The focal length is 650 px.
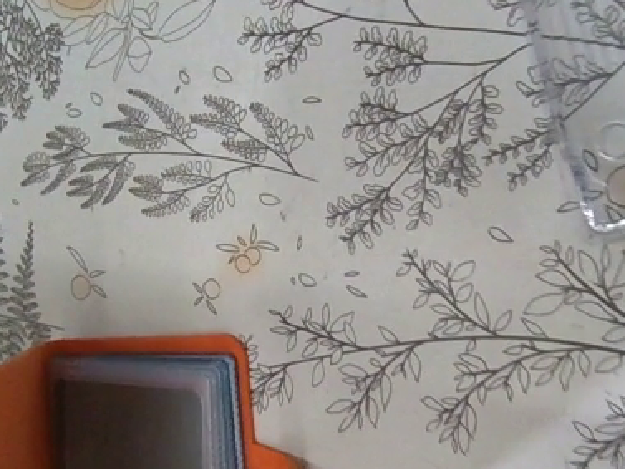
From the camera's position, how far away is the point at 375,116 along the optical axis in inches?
6.17

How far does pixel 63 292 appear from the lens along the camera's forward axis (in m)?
0.21

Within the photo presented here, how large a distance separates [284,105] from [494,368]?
0.276 feet

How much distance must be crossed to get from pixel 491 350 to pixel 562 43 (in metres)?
0.07

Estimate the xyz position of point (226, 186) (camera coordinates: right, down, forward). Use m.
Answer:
(-0.023, -0.013, 0.179)

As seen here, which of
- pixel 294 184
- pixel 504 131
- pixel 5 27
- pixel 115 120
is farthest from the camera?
pixel 5 27

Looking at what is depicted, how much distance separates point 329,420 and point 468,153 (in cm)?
7.4

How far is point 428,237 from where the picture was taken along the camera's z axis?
0.15 metres

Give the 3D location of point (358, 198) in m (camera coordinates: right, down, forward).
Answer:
(0.011, -0.009, 0.159)

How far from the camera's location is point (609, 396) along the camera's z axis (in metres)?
0.13

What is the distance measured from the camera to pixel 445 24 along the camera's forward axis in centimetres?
14.9

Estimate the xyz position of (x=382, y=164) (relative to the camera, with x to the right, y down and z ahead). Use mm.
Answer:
(17, -16, 156)

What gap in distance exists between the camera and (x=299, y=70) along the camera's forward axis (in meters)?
0.17

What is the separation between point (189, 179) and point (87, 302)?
5.5 cm

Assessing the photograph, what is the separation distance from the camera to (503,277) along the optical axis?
0.461 ft

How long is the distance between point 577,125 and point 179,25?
0.11m

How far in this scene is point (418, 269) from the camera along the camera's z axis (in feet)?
0.49

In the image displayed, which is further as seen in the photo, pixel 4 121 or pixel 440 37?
pixel 4 121

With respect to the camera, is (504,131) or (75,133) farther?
(75,133)

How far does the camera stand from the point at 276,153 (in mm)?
171

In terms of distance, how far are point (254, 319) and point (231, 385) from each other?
0.02 m

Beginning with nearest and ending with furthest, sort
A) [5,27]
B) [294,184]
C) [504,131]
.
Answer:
[504,131] → [294,184] → [5,27]

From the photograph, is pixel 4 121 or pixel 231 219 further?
pixel 4 121
